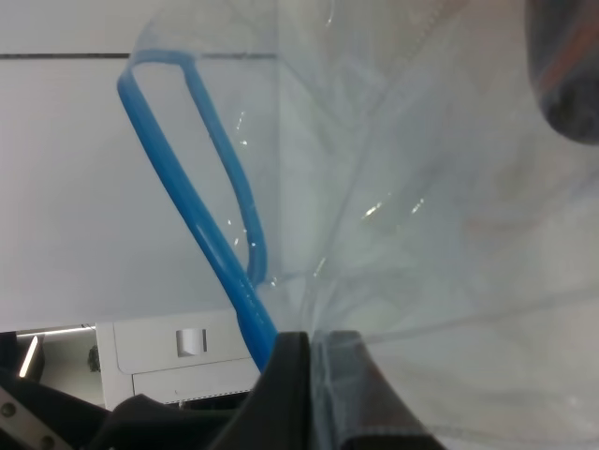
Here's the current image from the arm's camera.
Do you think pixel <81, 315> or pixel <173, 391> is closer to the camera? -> Pixel <81, 315>
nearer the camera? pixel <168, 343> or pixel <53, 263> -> Pixel <53, 263>
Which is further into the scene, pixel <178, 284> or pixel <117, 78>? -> Pixel <178, 284>
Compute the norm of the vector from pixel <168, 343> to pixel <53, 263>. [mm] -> 637mm
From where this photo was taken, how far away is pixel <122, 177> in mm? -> 878mm
